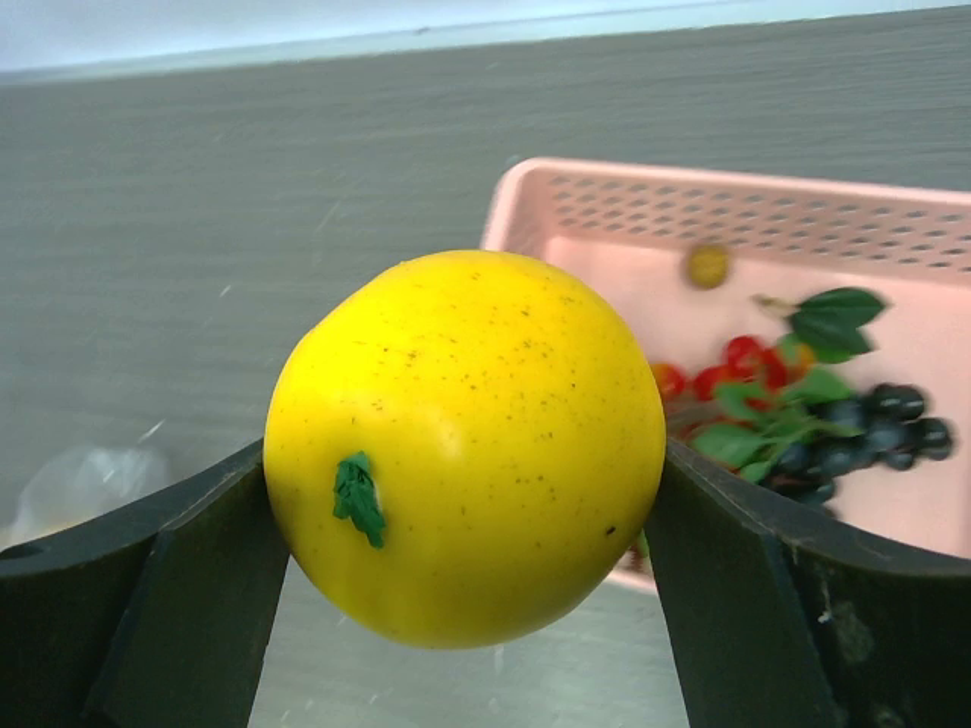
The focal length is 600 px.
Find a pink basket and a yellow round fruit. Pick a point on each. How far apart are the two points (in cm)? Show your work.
Pink basket: at (615, 223), depth ≈ 36.9 cm
Yellow round fruit: at (490, 387), depth ≈ 9.5 cm
Offset across the image ≈ 12.5 cm
Depth offset = 36.9 - 9.5 = 27.4 cm
Straight-line distance = √(offset across the image² + depth offset²) = √(12.5² + 27.4²) = 30.1 cm
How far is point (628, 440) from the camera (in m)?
0.104
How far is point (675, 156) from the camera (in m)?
0.399
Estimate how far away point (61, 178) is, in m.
0.550
